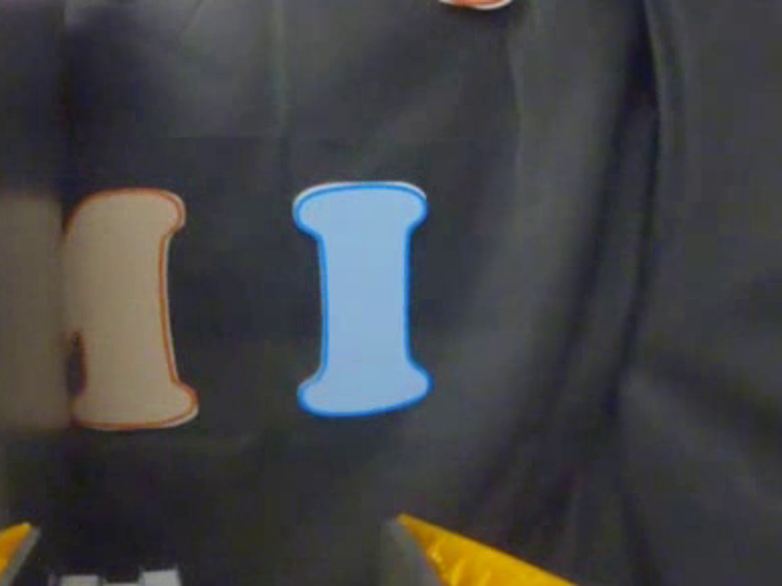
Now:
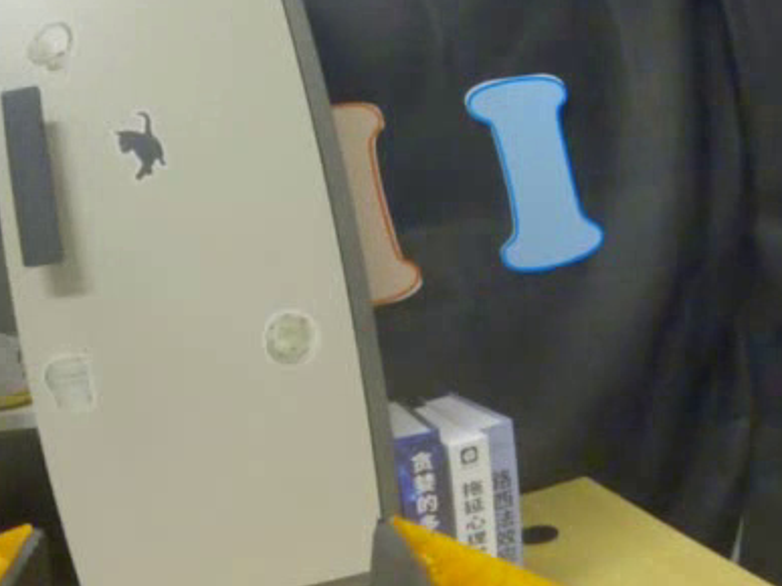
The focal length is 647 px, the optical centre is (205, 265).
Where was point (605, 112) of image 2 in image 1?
[472, 237]
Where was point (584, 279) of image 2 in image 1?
[395, 432]
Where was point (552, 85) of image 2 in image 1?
[411, 199]
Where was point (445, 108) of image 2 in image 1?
[265, 207]
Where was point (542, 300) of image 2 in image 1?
[337, 450]
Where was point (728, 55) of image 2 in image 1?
[651, 181]
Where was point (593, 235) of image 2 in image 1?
[417, 383]
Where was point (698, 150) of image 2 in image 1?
[578, 294]
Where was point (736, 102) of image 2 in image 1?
[644, 239]
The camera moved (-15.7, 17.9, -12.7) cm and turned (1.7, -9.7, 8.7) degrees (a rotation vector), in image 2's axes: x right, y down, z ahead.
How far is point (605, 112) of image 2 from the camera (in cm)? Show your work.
Match in image 1: (472, 237)
Lens distortion: too large to triangulate
Depth by eye ≈ 79.7 cm
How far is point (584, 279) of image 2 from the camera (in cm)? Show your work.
Match in image 1: (395, 432)
Lens distortion: too large to triangulate
Depth by eye ≈ 81.0 cm
